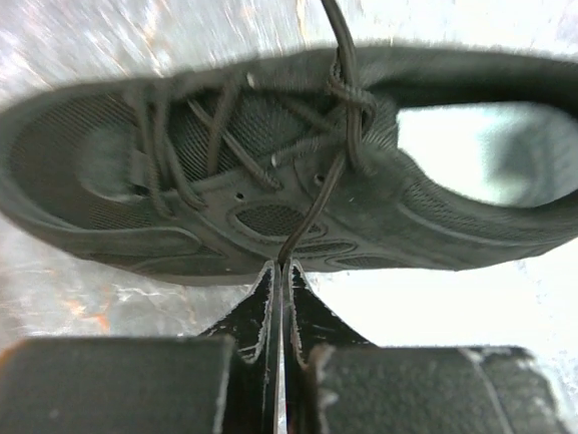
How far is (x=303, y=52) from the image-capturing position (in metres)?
0.12

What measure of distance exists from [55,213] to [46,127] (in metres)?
0.04

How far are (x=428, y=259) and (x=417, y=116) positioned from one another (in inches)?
2.67

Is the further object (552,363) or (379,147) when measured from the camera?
(552,363)

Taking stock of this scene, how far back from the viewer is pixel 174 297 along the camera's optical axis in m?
0.22

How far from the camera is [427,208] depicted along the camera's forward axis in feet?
0.43

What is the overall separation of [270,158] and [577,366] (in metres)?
0.23

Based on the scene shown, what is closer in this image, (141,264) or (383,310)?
(141,264)

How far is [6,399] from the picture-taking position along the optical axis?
1.20 inches

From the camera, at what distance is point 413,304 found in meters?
0.23

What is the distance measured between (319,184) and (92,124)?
0.09 metres

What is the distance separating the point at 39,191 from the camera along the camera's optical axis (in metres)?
0.16

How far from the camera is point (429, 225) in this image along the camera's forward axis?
0.13 m

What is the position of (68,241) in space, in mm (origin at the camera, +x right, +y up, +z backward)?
(-96, -10, -168)

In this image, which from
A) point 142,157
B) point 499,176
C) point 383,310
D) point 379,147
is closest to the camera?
point 379,147

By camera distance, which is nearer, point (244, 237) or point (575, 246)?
point (244, 237)

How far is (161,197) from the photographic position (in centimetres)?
14.6

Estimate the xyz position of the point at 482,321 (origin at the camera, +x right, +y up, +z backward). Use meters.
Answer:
(0.112, -0.061, -0.227)

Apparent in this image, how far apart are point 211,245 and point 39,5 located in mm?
182

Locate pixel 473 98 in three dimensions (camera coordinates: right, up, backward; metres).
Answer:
(0.076, 0.049, -0.162)

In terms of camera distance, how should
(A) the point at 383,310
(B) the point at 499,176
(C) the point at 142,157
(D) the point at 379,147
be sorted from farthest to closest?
1. (A) the point at 383,310
2. (B) the point at 499,176
3. (C) the point at 142,157
4. (D) the point at 379,147

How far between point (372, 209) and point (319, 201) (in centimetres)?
1.9

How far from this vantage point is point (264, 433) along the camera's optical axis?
0.06 m
